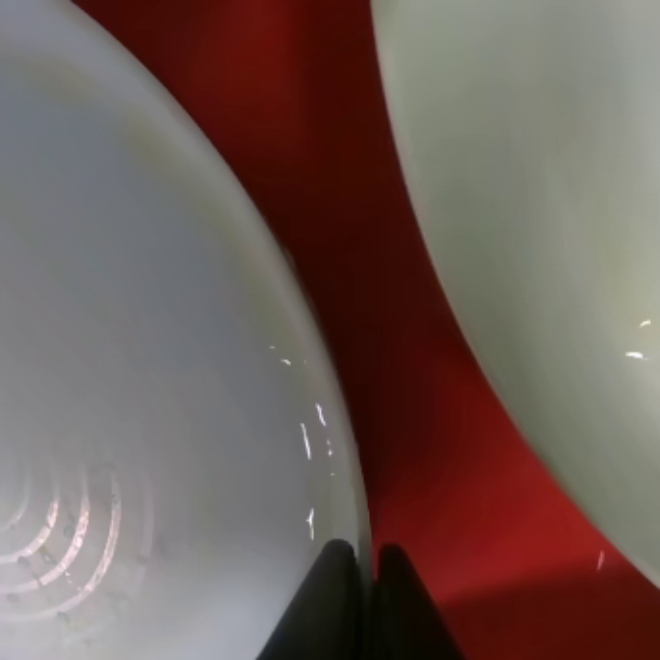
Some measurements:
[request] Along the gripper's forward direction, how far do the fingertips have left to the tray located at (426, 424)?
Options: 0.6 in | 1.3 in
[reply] 0.6 in
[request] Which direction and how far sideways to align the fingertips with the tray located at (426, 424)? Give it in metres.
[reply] Right 0.011 m.
